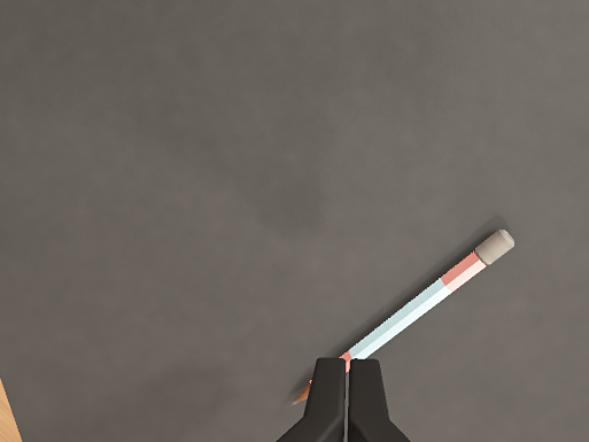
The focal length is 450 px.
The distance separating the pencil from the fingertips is 5 centimetres.
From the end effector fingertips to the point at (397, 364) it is 7 centimetres.
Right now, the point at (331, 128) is 8 centimetres from the gripper tips.
